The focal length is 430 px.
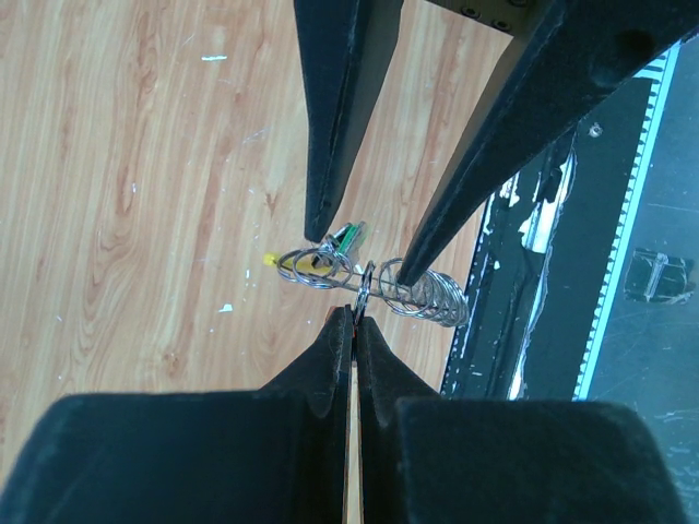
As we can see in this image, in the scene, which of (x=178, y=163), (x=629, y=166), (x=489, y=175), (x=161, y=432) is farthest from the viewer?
(x=178, y=163)

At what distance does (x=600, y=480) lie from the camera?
0.031 meters

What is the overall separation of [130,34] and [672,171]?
1.789 feet

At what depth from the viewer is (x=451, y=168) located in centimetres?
10.7

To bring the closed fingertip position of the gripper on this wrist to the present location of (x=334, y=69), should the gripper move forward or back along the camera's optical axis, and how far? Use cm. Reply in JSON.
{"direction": "back", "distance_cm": 6.2}

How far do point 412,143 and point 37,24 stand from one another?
1.376 ft

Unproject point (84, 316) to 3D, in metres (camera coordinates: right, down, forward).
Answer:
(-0.292, 0.054, 0.454)

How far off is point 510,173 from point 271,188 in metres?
0.359

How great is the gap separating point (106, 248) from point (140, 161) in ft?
0.326

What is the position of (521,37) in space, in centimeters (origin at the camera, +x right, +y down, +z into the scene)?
(3.3, -4.6, 8.5)

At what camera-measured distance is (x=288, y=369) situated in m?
0.091

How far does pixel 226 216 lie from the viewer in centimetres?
43.2

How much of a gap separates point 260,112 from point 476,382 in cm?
33.8

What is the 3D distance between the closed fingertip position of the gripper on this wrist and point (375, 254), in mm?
267

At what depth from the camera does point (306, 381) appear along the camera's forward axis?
84 mm

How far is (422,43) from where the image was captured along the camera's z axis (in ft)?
1.323

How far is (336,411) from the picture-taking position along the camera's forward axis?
0.067m

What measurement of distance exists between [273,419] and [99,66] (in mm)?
535

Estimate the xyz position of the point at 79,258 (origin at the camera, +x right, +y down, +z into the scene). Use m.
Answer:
(-0.297, -0.008, 0.453)

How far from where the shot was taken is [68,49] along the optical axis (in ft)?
1.466

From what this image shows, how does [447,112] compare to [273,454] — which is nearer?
[273,454]

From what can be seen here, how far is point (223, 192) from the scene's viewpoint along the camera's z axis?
1.415ft

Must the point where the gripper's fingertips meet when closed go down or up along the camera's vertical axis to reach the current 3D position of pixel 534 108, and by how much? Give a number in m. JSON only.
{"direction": "up", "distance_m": 0.048}

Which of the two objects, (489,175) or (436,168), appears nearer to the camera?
(489,175)

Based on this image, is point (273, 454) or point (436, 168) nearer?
point (273, 454)

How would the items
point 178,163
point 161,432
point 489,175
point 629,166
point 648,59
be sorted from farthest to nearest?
point 178,163 > point 629,166 > point 489,175 > point 648,59 > point 161,432

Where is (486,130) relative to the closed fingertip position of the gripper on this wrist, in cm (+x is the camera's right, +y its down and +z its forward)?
(2.7, -4.6, -6.3)
